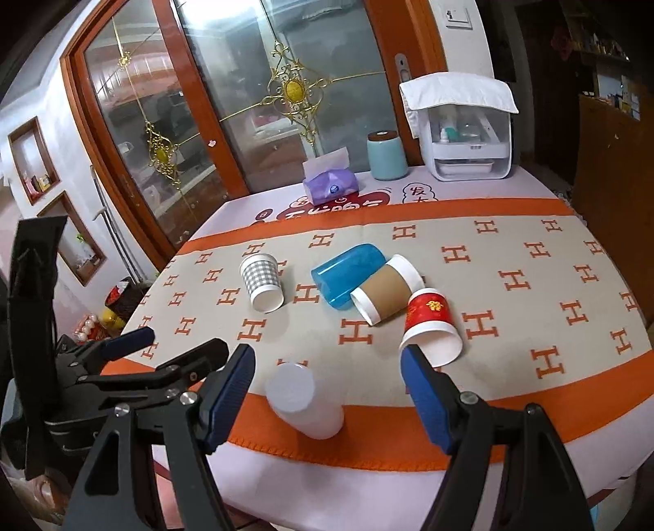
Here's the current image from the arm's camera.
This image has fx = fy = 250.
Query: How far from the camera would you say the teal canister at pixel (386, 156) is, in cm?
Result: I'd say 61.3 cm.
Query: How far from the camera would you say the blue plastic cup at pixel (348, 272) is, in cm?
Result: I'd say 35.1 cm.
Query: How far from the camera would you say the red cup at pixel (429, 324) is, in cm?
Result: I'd say 23.9 cm.
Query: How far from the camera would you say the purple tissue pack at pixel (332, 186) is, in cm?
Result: I'd say 62.7 cm.
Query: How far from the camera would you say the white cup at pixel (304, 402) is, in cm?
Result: I'd say 19.3 cm.
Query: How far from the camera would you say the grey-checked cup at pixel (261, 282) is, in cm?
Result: I'd say 38.2 cm.
